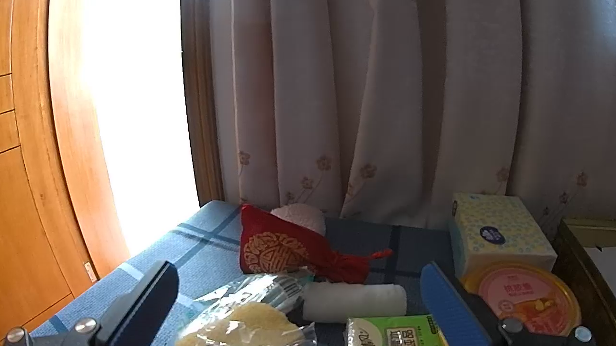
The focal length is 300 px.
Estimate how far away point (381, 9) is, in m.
0.235
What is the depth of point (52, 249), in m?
0.798
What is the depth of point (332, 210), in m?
0.377
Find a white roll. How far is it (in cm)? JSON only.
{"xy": [329, 303], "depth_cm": 20.0}
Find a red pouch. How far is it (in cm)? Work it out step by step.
Pixel: (273, 244)
Opposite edges: (241, 236), (367, 277)
Size in the image = √((367 - 241)² + (277 - 236)²) = 133 px
True size ≈ 11.3 cm
Distance = focal length × true size / size in the image = 300 × 11.3 / 133 = 25.5 cm
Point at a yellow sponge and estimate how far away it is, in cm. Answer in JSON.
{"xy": [255, 326], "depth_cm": 14.2}
